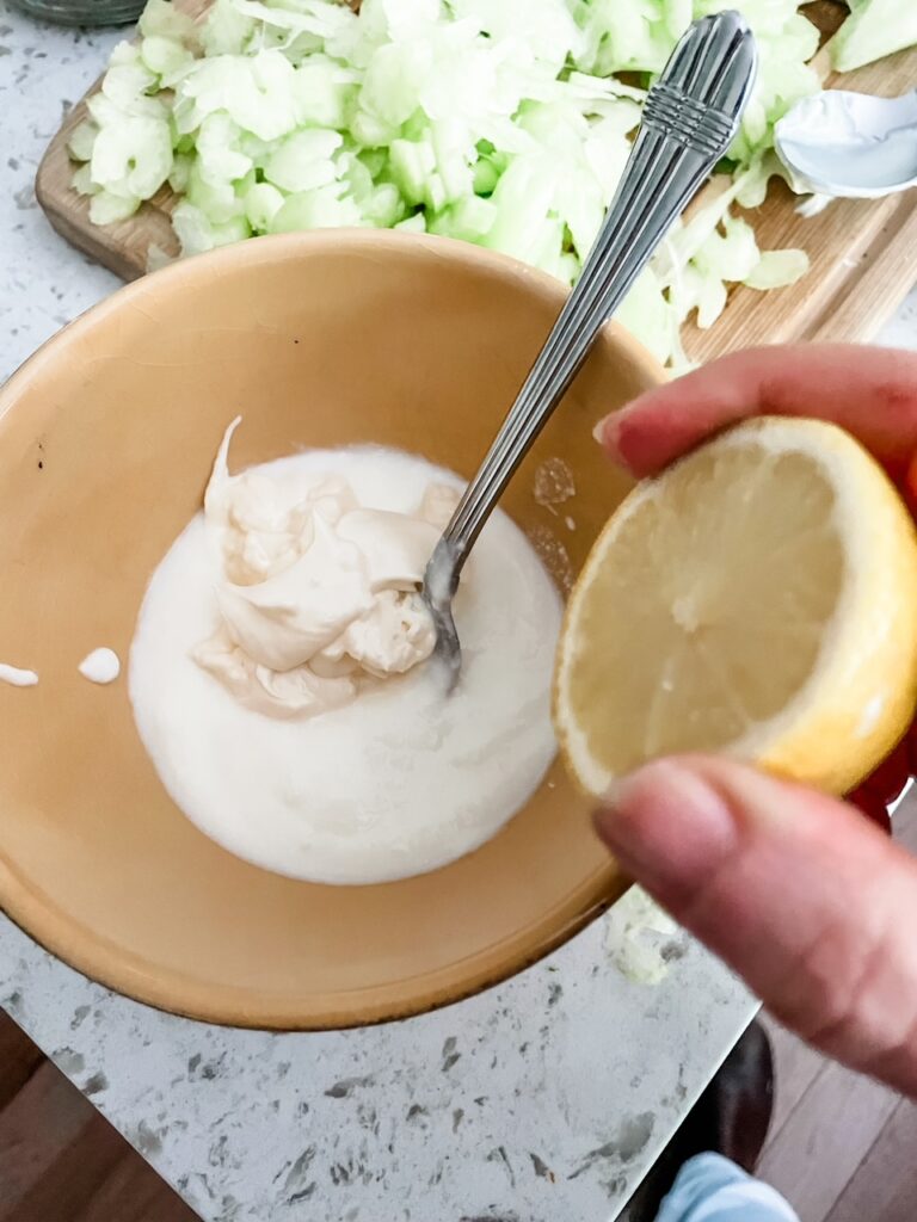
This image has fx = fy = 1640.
distance from camera to the dollop of mayonnaise near (313, 588) (mm)? Number only.
Answer: 319
How far are the dollop of mayonnaise near (313, 588) and the white yogurt in bowl near (342, 671) from each other (mm)? Number only.
Answer: 17
I need to know: is pixel (416, 782) nearer the camera than pixel (291, 991) is?
Answer: Nope
So how far away from us is the white yogurt in bowl near (342, 671) in this picture (mm)? Number only.
Answer: 321
What is the depth value of pixel (847, 1034) (mm)? Number only.
Answer: 233
Quick check: how far is pixel (416, 782) from pixel (291, 991) (mm)? Number only.
Answer: 56
How far into the scene is pixel (68, 511), counting from the camera (mm)? Number only.
Answer: 308
